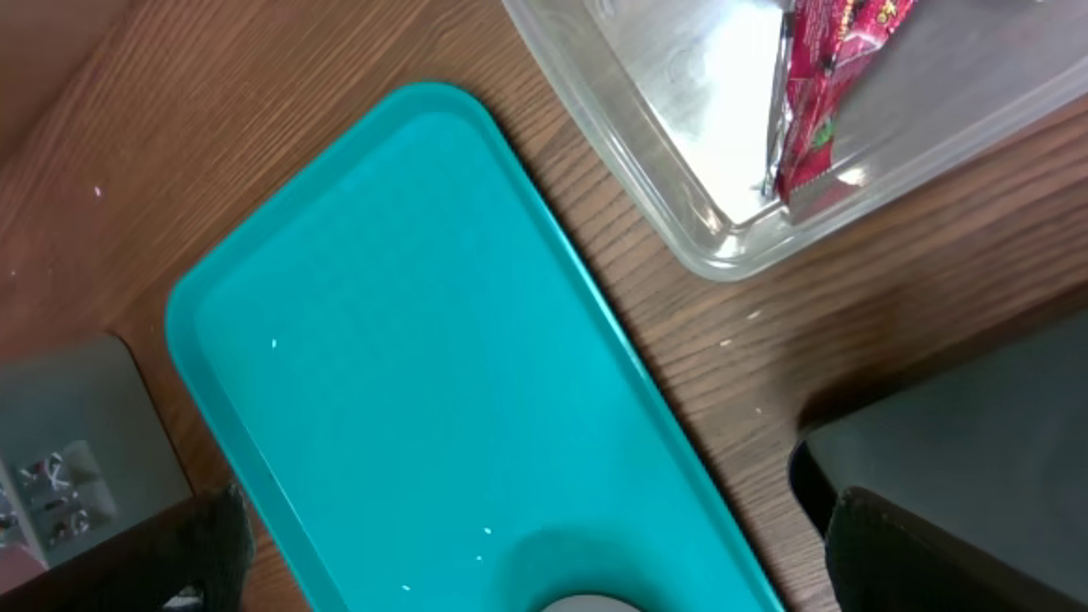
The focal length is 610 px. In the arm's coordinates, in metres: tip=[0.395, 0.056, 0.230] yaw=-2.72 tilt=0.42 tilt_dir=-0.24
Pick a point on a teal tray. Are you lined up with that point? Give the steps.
Teal tray: at (456, 446)
Going straight down, the gripper lands at: (691, 287)
Error right in the image ~ -0.140 m
Error up in the image ~ -0.112 m
Image right, in the arm's axes = (cos(yaw), sin(yaw)) = (cos(-2.72), sin(-2.72)) = (-0.912, -0.409)
Image up, in the arm's axes = (-sin(yaw), cos(yaw)) = (0.409, -0.912)
Move = error right * image right + error up * image up = -0.140 * (-0.912, -0.409) + (-0.112) * (0.409, -0.912) = (0.082, 0.159) m
Target = tip + move = (0.395, 0.056) + (0.082, 0.159) = (0.477, 0.215) m
Distance to move = sqrt(0.082**2 + 0.159**2) = 0.179 m
Lined up (within 0.02 m)? 0.179 >= 0.02, so no
